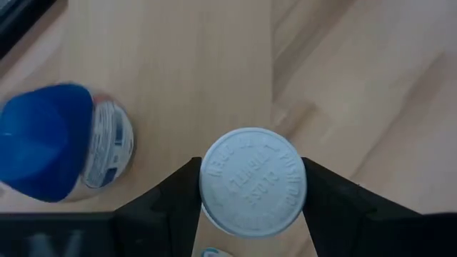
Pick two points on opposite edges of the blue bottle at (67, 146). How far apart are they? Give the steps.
Physical span ~ 6.8 cm
Edges: (67, 83), (67, 200)
Apparent span = 200 - 83 = 117 px
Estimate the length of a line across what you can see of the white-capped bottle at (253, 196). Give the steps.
Physical span ~ 4.2 cm
Edges: (253, 127), (253, 237)
Apparent span = 237 - 127 = 110 px
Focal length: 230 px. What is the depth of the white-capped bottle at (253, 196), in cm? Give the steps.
Depth = focal length * physical span / apparent span = 230 * 4.2 / 110 = 8.8 cm
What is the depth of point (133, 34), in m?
0.213
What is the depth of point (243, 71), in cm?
21.0
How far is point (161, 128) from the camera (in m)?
0.203
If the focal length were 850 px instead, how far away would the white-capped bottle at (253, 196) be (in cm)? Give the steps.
Depth = focal length * physical span / apparent span = 850 * 4.2 / 110 = 32.5 cm
